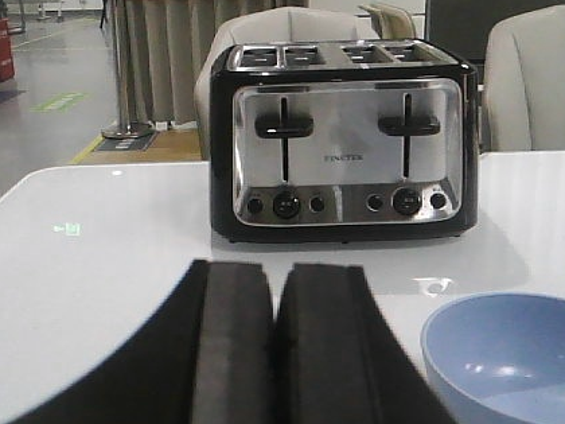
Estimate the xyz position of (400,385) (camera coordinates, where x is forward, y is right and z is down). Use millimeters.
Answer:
(85, 15, 22)

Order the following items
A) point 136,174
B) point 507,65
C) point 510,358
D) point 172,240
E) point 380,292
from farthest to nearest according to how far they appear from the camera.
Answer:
point 507,65, point 136,174, point 172,240, point 380,292, point 510,358

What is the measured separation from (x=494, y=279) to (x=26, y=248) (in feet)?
1.504

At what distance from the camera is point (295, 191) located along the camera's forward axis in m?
0.633

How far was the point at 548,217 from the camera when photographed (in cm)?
72.0

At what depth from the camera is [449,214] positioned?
0.640 m

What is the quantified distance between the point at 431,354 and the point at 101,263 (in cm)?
35.7

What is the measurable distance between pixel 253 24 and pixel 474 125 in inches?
41.56

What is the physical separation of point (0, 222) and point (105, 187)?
142mm

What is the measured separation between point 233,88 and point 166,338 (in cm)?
53.1

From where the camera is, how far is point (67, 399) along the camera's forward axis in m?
0.075

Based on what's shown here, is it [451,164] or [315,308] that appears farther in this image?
[451,164]

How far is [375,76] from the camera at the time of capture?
1.962ft

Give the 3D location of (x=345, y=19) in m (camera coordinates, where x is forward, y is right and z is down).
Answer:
(1.547, 0.150, -0.459)

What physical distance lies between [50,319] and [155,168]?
16.12 inches

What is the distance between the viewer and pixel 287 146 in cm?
61.7

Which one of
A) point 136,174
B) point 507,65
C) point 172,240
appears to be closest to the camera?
point 172,240

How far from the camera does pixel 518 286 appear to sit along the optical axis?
1.892 ft

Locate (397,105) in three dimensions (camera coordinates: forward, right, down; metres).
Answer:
(0.605, 0.106, -0.098)

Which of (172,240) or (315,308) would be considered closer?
(315,308)

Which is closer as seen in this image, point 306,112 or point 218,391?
point 218,391

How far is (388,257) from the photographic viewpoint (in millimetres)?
633

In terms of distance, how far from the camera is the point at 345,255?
0.636m
